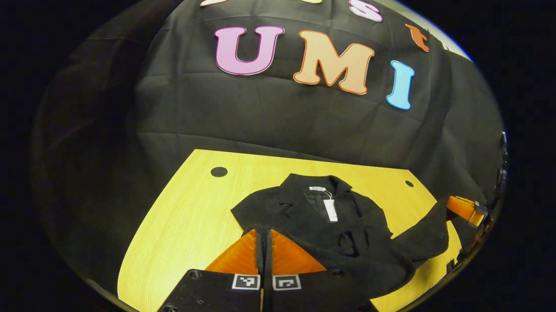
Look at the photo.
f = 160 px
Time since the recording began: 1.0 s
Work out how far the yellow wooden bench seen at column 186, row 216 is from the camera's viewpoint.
The depth is 27.9 centimeters.
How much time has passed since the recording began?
1.0 s
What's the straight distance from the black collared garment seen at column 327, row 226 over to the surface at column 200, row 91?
Just about 73.5 centimeters.
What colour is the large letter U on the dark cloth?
The letter U is purple.
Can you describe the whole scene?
A black garment with a collar and a white tag is spread on a yellowish wooden table, and a gripper with orange parts and black-and-white square markers reaches in from the bottom. Behind the table hangs a dark cloth with colourful letters on it, including a row that reads UMI. The round edge of the wide-angle lens leaves the corners black.
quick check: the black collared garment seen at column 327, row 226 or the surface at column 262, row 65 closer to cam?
It's the black collared garment seen at column 327, row 226.
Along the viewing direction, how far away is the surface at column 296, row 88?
Approximately 59.1 centimeters.
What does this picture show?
A fisheye view shows a dark collared garment lying on a light wooden table, with gripper fingers in front and colourful letters on a black cloth behind.
